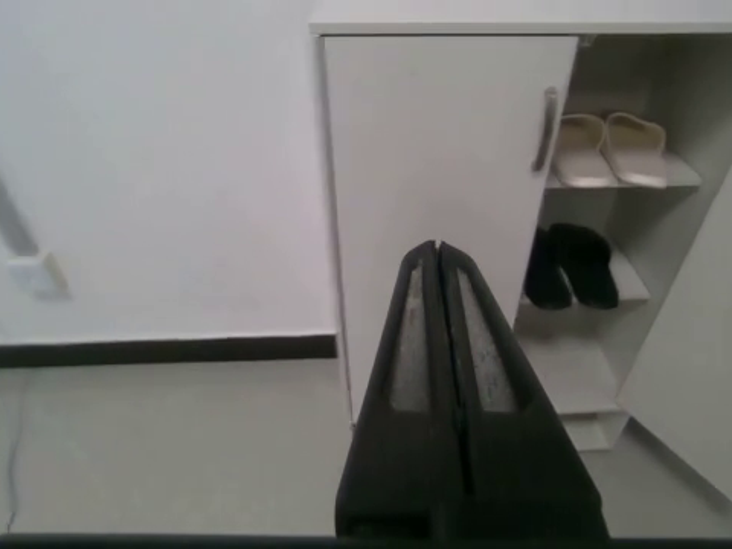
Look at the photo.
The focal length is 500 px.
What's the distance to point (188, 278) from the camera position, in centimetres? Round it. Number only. 92
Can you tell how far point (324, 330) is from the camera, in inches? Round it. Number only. 39
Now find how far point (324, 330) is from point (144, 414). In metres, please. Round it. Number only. 0.37
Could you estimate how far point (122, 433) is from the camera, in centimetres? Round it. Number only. 94
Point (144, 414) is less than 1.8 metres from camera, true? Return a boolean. True
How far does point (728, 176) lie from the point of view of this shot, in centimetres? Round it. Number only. 54
